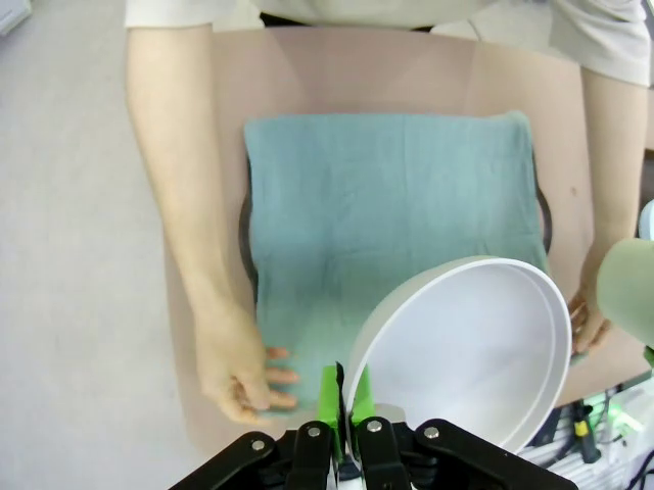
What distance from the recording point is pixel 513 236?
0.51 meters

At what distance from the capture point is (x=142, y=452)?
3.640 ft

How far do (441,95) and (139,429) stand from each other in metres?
1.34

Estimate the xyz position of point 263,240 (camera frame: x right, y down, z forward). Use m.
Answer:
(-0.071, -0.015, 0.450)

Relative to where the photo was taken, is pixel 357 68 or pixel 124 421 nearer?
pixel 357 68

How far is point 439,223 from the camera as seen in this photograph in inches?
19.04

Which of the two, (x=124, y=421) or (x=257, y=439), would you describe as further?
(x=124, y=421)

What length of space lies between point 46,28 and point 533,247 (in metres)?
1.77

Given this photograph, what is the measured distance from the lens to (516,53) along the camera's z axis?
52.9 cm

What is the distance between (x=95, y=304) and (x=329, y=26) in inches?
43.36

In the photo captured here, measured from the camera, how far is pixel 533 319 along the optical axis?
16.7 cm

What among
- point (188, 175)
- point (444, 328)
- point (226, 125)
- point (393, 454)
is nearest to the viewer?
point (393, 454)

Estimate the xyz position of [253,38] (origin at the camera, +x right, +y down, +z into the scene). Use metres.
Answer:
(-0.092, -0.293, 0.443)

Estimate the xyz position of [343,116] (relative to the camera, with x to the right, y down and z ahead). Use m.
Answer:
(0.029, -0.173, 0.452)

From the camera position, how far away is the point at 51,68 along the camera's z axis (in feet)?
3.32

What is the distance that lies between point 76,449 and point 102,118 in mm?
1226

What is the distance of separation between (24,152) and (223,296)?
1.27 m

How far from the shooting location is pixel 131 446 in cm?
110.0

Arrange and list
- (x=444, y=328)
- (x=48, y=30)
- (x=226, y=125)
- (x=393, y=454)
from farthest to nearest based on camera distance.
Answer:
(x=48, y=30)
(x=226, y=125)
(x=444, y=328)
(x=393, y=454)

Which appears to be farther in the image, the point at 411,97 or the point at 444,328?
the point at 411,97

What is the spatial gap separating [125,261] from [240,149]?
33.95 inches

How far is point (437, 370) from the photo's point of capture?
0.18m

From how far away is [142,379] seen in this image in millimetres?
1113
